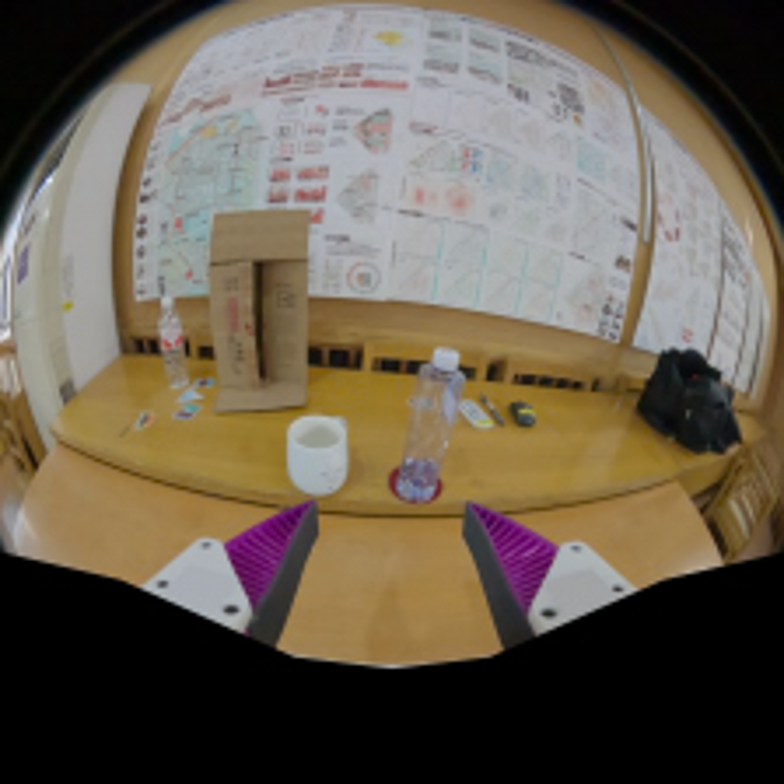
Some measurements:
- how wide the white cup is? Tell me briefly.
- It's about 8.2 centimetres across.
